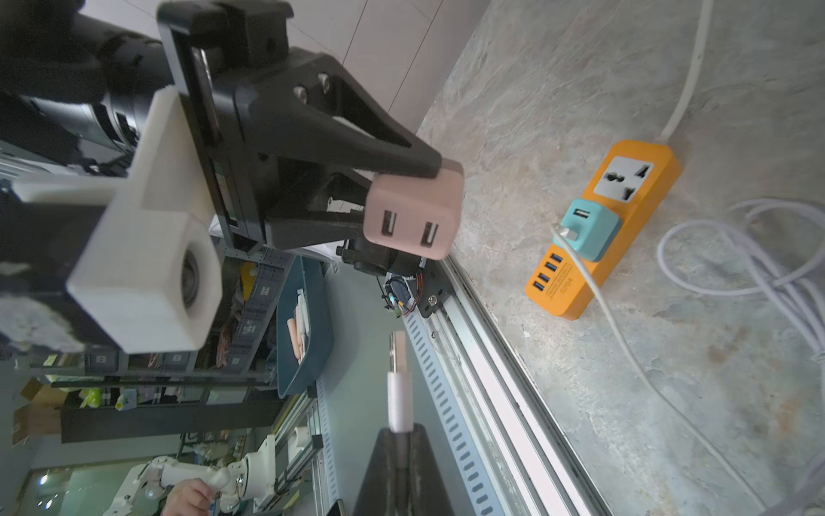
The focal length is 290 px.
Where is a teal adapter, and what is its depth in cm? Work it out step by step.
Position in the image: (591, 224)
Endpoints: (565, 214), (610, 243)
Size in the image = √((610 - 565)² + (243 - 214)²) = 54 px
Real size ≈ 4.6 cm
Distance = focal length · real size / size in the image = 290 · 4.6 / 54 = 24.7 cm
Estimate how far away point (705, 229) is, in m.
0.232
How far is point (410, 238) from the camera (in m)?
0.132
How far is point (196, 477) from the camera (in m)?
0.647
